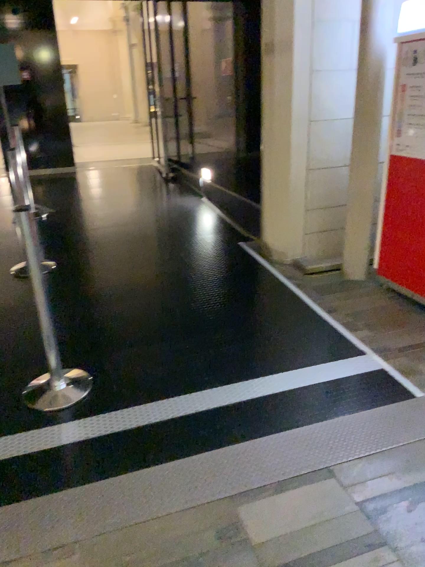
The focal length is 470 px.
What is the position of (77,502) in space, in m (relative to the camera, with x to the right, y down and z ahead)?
(-0.54, 0.90, 1.88)

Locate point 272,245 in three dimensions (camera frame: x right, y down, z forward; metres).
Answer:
(0.58, -0.30, 4.47)

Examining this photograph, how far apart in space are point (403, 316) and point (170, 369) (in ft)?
5.58

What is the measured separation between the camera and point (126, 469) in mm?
2033

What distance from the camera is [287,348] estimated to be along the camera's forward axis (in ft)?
9.47

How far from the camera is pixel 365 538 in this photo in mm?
1692

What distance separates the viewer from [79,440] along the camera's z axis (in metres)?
2.19

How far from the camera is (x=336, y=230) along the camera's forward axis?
14.6 feet

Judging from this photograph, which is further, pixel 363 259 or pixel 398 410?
pixel 363 259

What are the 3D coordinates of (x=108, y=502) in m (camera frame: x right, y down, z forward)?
(-0.41, 0.90, 1.88)

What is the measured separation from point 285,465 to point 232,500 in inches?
11.7

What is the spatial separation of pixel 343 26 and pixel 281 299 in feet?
7.52

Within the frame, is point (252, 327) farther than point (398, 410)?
Yes

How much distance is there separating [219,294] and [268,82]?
1933 mm

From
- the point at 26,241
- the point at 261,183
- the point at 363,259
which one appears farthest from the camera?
the point at 261,183

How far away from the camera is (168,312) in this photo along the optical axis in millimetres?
3299

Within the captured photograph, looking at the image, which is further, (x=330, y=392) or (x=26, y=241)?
(x=330, y=392)

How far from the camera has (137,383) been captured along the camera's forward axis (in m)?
2.59

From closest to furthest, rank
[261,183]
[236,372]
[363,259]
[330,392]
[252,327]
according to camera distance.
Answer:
[330,392]
[236,372]
[252,327]
[363,259]
[261,183]

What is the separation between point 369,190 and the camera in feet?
12.9

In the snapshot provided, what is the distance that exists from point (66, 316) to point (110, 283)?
59 centimetres

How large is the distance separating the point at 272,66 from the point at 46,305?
2819 millimetres

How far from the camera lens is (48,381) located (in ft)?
8.41
